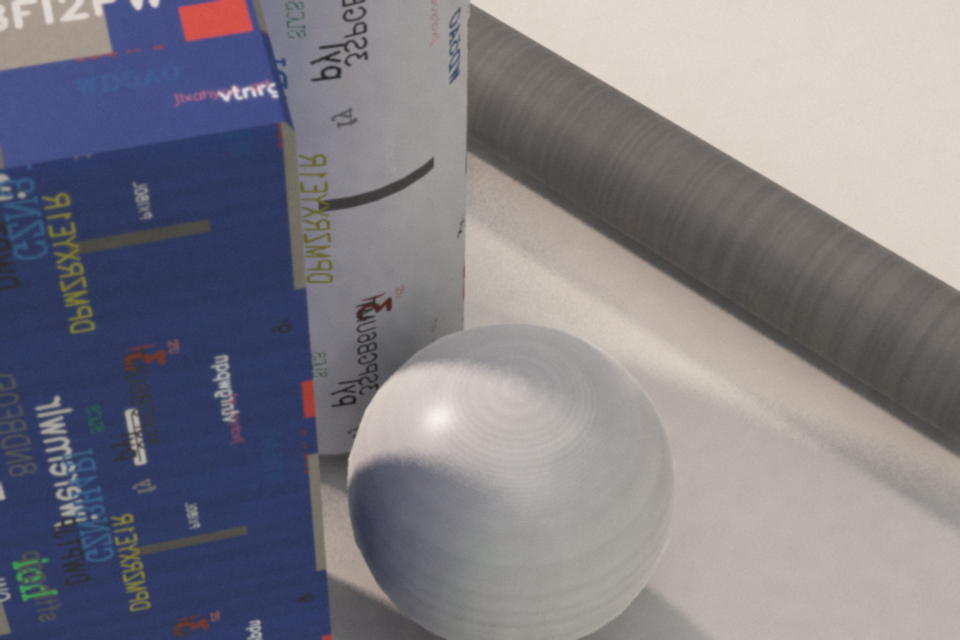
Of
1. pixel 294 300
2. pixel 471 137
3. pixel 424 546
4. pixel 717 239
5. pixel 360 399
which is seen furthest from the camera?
pixel 471 137

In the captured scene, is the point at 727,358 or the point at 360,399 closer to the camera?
the point at 360,399

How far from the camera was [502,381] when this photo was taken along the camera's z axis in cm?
34.2

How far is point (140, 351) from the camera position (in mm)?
222

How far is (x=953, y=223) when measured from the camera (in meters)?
0.441

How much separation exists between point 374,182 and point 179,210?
0.135 m

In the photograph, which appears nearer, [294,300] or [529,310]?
[294,300]

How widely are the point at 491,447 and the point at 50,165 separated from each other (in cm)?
14.9

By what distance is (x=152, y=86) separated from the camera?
205mm

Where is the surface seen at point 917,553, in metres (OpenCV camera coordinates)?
(0.081, 0.043, 0.390)

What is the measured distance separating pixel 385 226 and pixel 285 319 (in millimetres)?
127

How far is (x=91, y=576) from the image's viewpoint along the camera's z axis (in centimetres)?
25.2

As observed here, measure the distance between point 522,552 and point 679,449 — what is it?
2.98 inches

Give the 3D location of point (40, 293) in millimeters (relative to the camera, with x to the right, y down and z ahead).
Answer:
(-44, -3, 211)

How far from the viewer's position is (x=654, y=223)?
1.369 ft

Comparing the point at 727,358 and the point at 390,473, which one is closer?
the point at 390,473

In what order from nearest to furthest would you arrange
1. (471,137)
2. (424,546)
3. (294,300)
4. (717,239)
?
(294,300) < (424,546) < (717,239) < (471,137)

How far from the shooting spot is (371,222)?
0.347 m

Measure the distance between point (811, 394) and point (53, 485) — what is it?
20.9 centimetres

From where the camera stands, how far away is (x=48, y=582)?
0.251 meters

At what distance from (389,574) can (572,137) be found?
11.4 centimetres

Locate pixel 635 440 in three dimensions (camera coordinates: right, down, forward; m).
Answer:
(0.025, 0.020, 0.345)

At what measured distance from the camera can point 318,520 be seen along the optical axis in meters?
0.255
